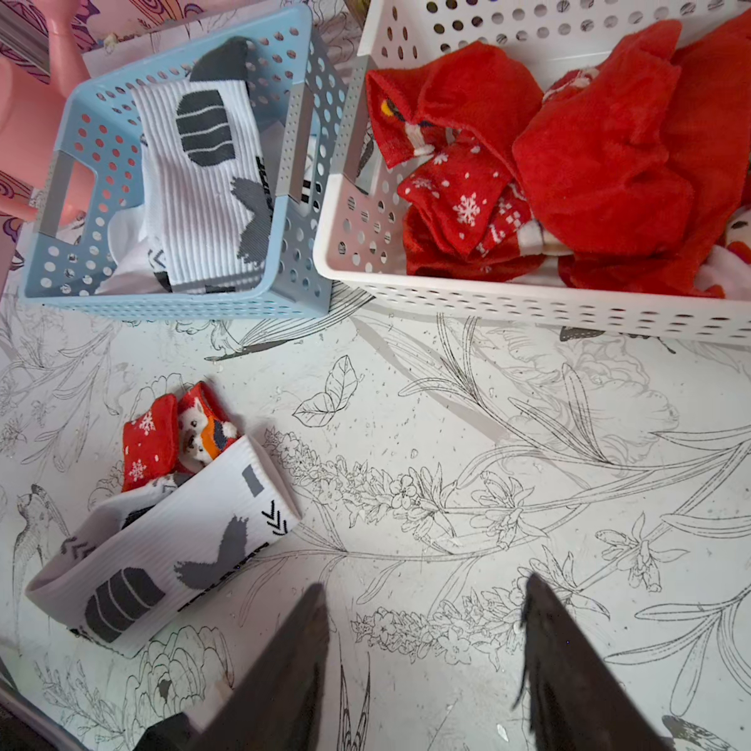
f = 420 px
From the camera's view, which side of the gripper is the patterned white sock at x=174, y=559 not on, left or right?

right

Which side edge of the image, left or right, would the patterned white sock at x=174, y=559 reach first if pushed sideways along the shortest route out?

left

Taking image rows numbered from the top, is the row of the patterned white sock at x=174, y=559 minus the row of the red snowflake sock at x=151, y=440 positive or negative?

positive

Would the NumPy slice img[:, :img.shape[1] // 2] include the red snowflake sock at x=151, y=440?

yes

